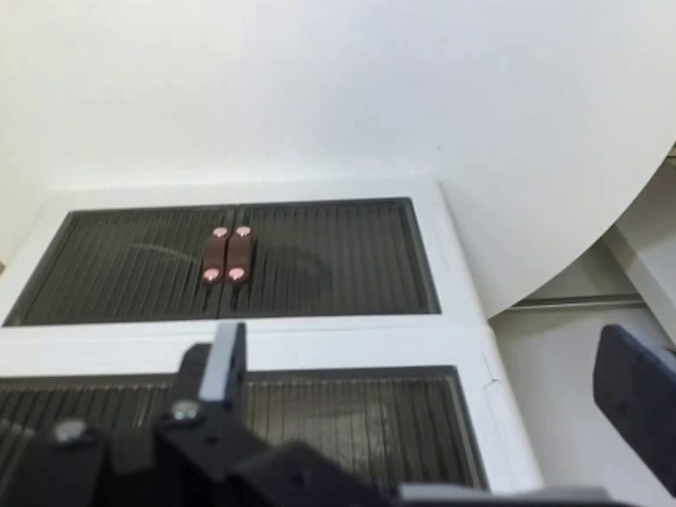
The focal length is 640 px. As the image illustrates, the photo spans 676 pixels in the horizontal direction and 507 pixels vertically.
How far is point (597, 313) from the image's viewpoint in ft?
3.14

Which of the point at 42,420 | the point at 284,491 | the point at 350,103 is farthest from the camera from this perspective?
the point at 350,103

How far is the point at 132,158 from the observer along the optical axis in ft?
2.30

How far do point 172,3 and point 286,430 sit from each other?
40.8 cm

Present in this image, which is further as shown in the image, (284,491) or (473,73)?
(473,73)

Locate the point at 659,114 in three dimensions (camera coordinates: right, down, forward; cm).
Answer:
(32.8, -14.2, 68.3)

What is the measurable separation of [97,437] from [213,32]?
0.57 meters

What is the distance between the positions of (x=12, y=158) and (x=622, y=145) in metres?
0.67

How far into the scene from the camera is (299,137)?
27.34 inches

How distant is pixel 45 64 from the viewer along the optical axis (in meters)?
0.63

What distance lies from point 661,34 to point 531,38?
0.12 meters

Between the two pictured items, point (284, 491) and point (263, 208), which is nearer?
point (284, 491)

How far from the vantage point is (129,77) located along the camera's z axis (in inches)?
25.28

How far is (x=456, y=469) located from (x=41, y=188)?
55.5 cm

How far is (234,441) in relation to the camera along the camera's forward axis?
10.7 cm

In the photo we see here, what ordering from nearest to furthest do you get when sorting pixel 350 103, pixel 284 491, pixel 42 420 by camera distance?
1. pixel 284 491
2. pixel 42 420
3. pixel 350 103

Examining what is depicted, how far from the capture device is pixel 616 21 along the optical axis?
630 mm

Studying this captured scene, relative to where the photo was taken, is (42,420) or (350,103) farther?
(350,103)

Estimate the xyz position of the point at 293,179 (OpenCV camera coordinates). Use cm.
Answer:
(-5.2, -8.5, 73.1)

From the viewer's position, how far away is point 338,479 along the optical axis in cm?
9.1

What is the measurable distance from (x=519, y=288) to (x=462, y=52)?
317 millimetres

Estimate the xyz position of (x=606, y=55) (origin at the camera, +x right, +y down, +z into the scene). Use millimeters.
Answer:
(261, -193, 649)

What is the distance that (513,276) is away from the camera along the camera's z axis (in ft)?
2.65
